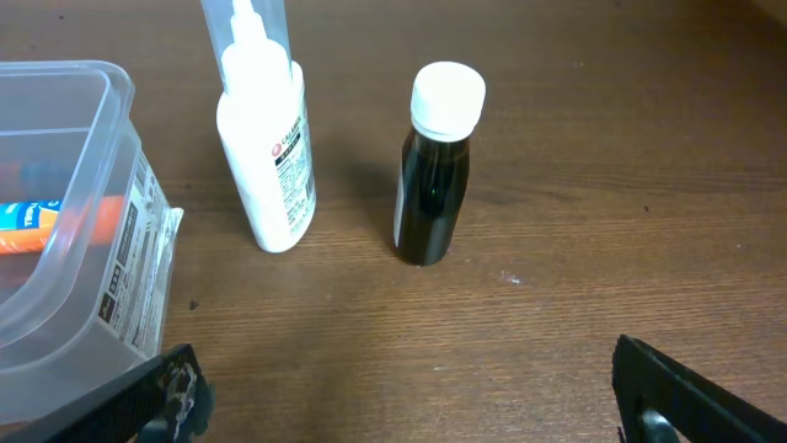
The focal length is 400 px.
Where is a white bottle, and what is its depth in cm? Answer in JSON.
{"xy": [261, 115], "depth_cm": 16.8}
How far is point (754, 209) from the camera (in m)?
0.285
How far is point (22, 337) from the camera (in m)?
0.131
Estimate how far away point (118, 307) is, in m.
0.168
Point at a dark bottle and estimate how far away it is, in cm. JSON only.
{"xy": [449, 90], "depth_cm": 16.3}
